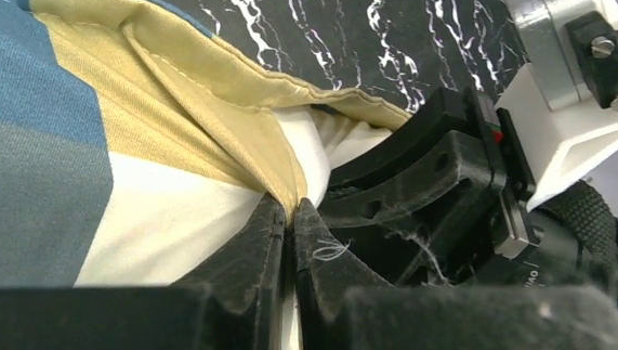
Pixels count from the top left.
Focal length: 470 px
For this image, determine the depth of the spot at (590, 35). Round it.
roughly 13 centimetres

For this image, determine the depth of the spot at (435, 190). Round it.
roughly 16 centimetres

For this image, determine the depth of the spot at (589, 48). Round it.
roughly 13 centimetres

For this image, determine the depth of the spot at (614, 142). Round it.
roughly 14 centimetres

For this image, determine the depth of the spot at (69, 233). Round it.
roughly 14 centimetres

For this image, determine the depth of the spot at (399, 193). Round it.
roughly 18 centimetres

